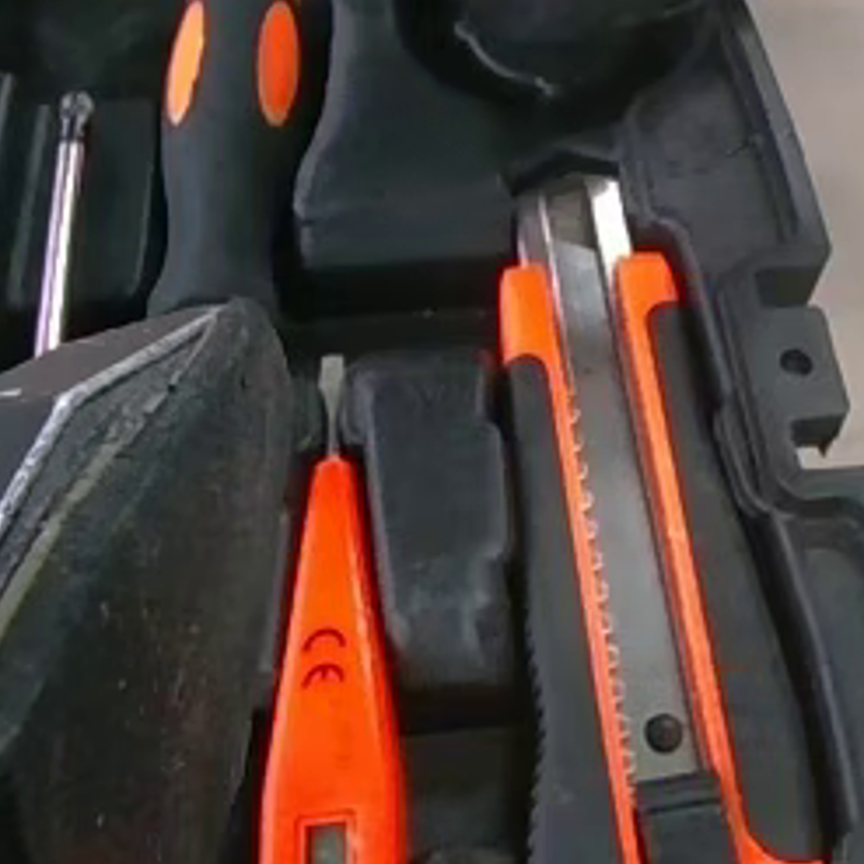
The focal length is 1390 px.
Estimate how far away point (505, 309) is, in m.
0.217
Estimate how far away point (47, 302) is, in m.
0.216
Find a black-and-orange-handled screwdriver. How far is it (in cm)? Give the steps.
Pixel: (232, 141)
Edge pixels: (160, 133), (304, 141)
Apparent size = sqrt((304 - 160)^2 + (141 - 133)^2) = 144 px
Real size: about 2.3 cm
Depth = focal length * real size / apparent size = 1390 * 2.3 / 144 = 22.2 cm
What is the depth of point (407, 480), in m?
0.197
